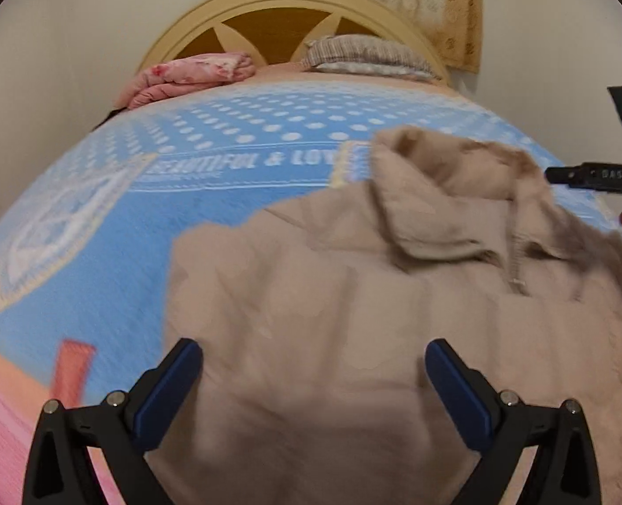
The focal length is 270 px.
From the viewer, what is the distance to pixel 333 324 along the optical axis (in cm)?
13.9

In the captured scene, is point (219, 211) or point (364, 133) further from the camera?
point (364, 133)

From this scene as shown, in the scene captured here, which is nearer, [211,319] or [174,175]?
[211,319]

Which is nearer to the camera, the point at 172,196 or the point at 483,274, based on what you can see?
the point at 483,274

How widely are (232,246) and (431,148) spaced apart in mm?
204

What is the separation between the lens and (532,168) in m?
0.234

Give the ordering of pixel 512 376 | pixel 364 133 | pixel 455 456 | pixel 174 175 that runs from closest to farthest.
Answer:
pixel 455 456 → pixel 512 376 → pixel 174 175 → pixel 364 133

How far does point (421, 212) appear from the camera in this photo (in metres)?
0.172

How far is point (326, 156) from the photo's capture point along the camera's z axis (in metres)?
0.336

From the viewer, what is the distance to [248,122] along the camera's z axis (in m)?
0.452

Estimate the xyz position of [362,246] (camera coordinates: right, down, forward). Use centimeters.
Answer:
(3.6, -0.4, 18.6)

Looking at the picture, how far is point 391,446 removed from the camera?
93 mm

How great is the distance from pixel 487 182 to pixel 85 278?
0.439 meters

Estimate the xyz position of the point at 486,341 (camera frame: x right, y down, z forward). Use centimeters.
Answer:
(10.6, 5.3, 13.2)

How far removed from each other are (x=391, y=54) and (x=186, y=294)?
1249 millimetres

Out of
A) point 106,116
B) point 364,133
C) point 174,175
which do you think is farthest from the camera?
point 106,116

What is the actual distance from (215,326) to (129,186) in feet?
1.006

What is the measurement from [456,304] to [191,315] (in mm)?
157

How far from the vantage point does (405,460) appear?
0.088m

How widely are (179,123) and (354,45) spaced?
88.4cm

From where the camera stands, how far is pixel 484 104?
1248 millimetres

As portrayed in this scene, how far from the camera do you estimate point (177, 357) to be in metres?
0.089

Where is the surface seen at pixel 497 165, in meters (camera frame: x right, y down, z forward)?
(0.227, -0.109, 0.260)
